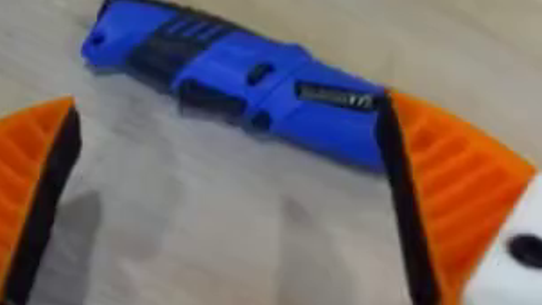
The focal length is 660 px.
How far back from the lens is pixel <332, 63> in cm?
40.2
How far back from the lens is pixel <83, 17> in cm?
35.3
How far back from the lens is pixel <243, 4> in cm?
39.1
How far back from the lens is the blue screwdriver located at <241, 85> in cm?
33.5
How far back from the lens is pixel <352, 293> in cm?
36.7
